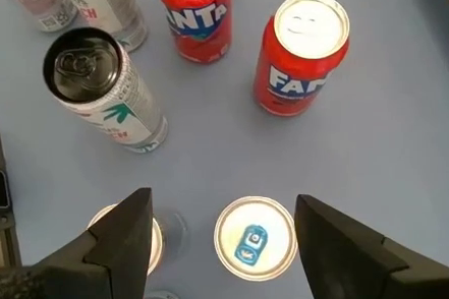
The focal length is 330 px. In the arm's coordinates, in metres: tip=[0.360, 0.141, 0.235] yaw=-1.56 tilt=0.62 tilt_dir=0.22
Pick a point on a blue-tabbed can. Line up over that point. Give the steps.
Blue-tabbed can: pixel (254, 236)
Going straight down, the gripper lands at: (236, 222)
Gap right in the picture ~ 0.011 m
Gap up in the picture ~ -0.008 m
Picture right, in the arm's axes = (cos(yaw), sin(yaw)) = (cos(-1.56), sin(-1.56)) = (0.011, -1.000)
Picture up, in the arm's axes = (-sin(yaw), cos(yaw)) = (1.000, 0.011)
Move = gap right * picture right + gap up * picture up = 0.011 * (0.011, -1.000) + (-0.008) * (1.000, 0.011) = (-0.008, -0.011) m
New position = tip + move = (0.360, 0.141) + (-0.008, -0.011) = (0.352, 0.130) m
Distance to move = sqrt((-0.008)**2 + (-0.011)**2) = 0.014 m
Lined up to begin with (within 0.02 m)? 0.014 < 0.02, so yes
